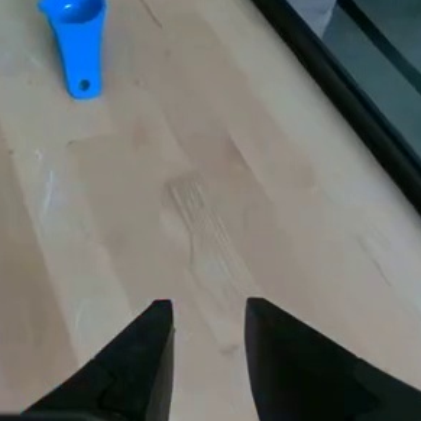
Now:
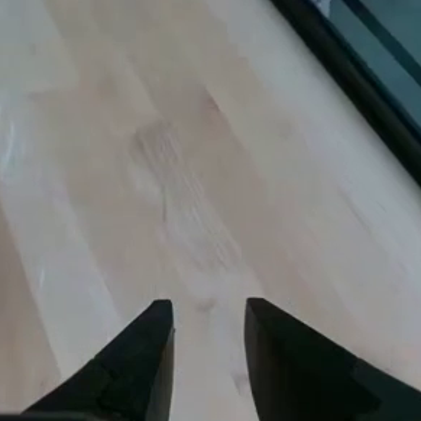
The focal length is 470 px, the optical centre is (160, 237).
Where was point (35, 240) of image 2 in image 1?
[72, 282]
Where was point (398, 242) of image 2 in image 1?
[414, 289]
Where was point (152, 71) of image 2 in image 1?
[181, 121]
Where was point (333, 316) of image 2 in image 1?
hidden
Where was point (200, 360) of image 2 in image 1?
[224, 400]
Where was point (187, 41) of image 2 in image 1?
[214, 92]
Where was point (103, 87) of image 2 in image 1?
[135, 136]
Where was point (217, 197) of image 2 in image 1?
[242, 243]
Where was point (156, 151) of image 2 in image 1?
[185, 198]
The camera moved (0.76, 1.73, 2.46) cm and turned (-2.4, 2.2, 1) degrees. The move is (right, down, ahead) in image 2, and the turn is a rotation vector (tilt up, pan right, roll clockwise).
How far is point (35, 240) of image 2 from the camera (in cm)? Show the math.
In image 1: (72, 282)
Lens distortion: small
Without the rotation = (72, 282) rotated by (2.4, -2.2, -1) degrees = (54, 264)
Parallax in y = 264 - 240 = 24 px
Pixels from centre = 264 - 237 = 27 px
Depth = (focal length · move down - pixels from centre · move ahead) / parallax = (470 · 1.73 - 27 · 2.46) / 24 = (813.1 - 66.42) / 24 = 746.68 / 24 = 31.1 cm
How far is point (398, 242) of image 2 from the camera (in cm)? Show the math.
In image 1: (414, 289)
Lens distortion: small
Without the rotation = (414, 289) rotated by (2.4, -2.2, -1) degrees = (391, 264)
Parallax in y = 264 - 242 = 22 px
Pixels from centre = 264 - 237 = 27 px
Depth = (focal length · move down - pixels from centre · move ahead) / parallax = (470 · 1.73 - 27 · 2.46) / 22 = (813.1 - 66.42) / 22 = 746.68 / 22 = 33.9 cm
